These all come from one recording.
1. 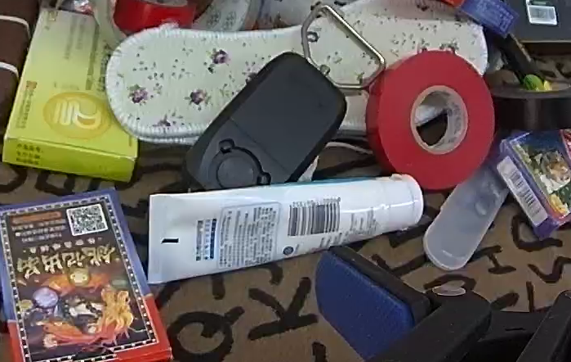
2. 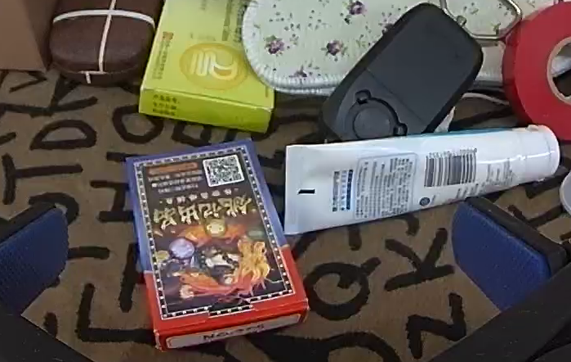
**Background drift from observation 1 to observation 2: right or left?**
right

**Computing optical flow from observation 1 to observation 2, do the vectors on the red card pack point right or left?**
right

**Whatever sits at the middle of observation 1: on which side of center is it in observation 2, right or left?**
right

